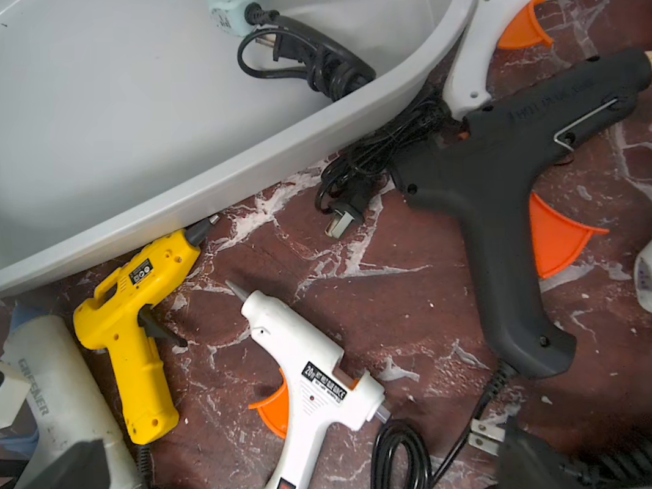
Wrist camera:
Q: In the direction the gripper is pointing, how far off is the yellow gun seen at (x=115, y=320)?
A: 0.18 m
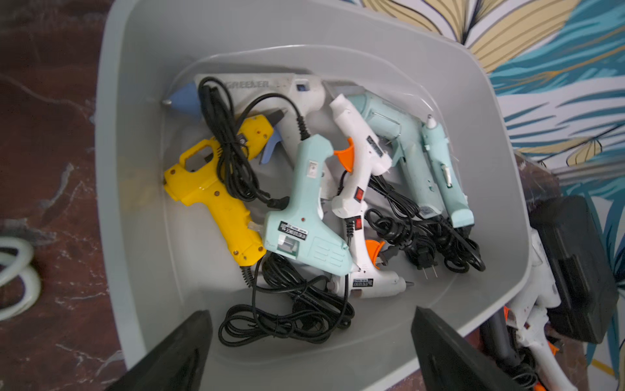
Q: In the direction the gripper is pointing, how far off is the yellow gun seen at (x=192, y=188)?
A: 0.11 m
